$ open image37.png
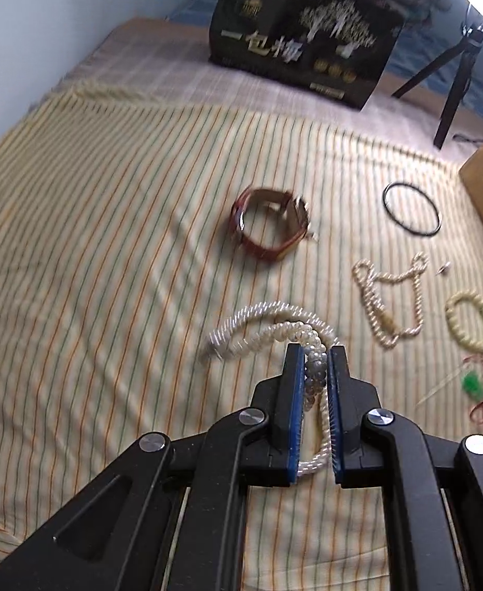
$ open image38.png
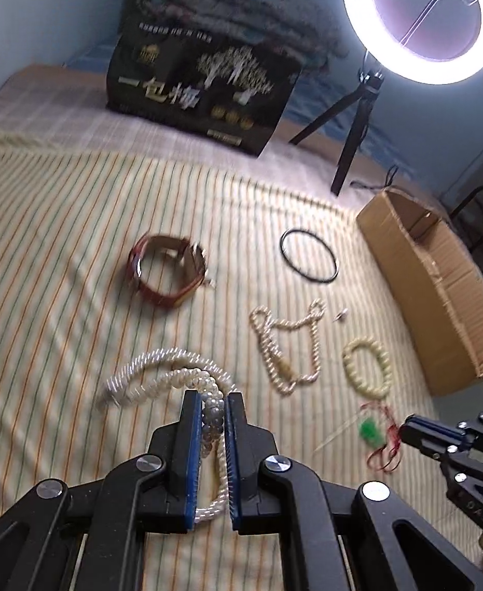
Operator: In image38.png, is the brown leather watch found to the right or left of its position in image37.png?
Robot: left
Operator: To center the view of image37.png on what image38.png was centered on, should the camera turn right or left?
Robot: right
